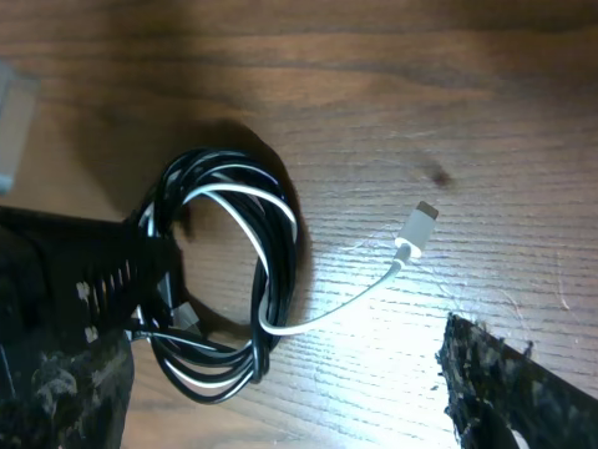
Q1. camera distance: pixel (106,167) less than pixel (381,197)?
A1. no

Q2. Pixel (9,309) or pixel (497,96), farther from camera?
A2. pixel (497,96)

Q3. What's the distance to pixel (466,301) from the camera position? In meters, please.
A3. roughly 0.18 m

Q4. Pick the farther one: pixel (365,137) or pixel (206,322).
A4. pixel (206,322)

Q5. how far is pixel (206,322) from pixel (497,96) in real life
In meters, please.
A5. roughly 0.19 m

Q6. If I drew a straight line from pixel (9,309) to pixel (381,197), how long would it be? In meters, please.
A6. roughly 0.15 m

